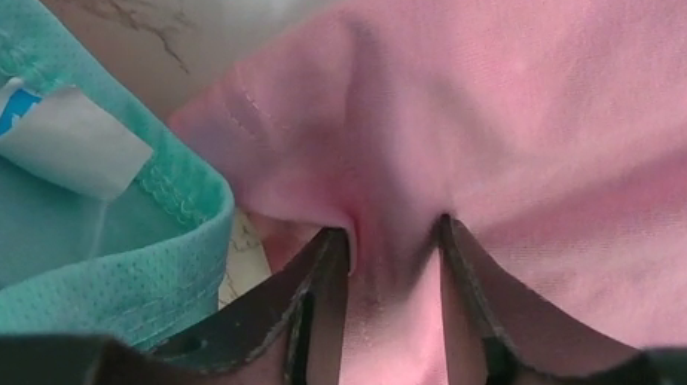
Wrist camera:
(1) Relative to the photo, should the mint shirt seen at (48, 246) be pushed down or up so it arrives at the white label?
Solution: up
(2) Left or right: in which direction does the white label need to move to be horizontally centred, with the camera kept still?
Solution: right
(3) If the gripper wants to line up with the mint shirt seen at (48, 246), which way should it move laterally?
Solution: left
